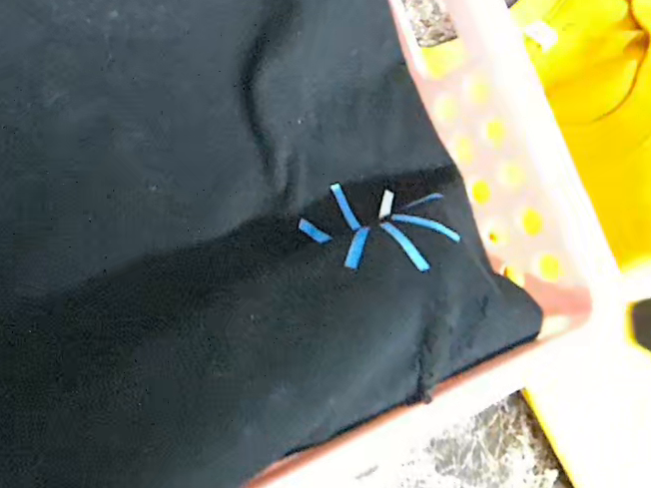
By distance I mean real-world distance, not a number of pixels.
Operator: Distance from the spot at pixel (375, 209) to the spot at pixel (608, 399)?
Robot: Best guess: 14.4 centimetres.
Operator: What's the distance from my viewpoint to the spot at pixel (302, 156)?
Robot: 21.5 centimetres from the camera.
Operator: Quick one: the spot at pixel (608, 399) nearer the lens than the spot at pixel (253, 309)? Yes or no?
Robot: No
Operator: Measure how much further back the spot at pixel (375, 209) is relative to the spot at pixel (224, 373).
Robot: Something like 6.1 centimetres.
